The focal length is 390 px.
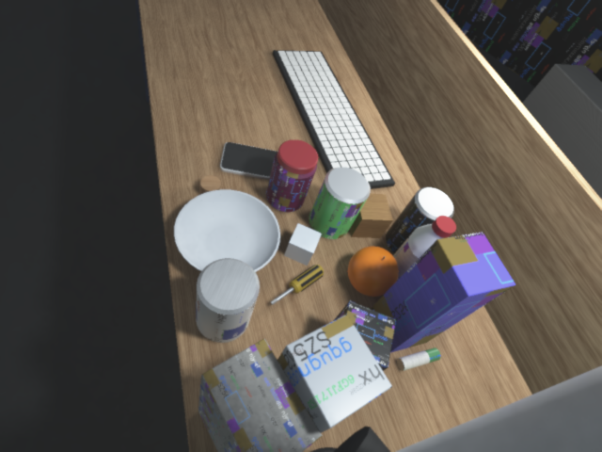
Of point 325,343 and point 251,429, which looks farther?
point 325,343

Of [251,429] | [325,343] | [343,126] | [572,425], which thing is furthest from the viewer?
[343,126]

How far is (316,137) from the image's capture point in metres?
0.78

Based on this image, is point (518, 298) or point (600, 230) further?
point (518, 298)

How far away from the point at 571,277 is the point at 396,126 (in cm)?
64.1

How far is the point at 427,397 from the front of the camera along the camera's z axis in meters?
0.55

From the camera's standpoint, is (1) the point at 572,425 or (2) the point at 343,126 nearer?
(1) the point at 572,425

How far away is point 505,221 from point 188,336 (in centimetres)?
69.1

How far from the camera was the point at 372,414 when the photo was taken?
1.704 ft

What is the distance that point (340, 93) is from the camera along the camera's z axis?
0.88 meters

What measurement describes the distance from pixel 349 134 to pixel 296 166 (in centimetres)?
26.9

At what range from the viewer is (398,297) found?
532mm

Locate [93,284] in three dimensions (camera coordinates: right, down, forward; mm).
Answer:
(-684, 194, 1272)

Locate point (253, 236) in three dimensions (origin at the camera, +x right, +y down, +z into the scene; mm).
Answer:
(-77, 18, 628)

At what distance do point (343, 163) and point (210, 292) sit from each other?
0.41 meters

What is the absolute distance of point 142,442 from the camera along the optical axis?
3.488 ft

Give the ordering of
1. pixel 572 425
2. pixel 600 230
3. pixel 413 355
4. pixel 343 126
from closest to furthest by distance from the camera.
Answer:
pixel 572 425
pixel 413 355
pixel 600 230
pixel 343 126

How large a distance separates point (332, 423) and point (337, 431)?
0.22m

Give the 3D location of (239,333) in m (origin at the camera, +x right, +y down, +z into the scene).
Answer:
(-0.083, 0.145, 0.519)

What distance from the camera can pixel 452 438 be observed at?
0.743 ft

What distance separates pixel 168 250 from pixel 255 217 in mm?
144

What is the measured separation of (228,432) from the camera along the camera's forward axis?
324 millimetres

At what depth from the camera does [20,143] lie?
151.3cm
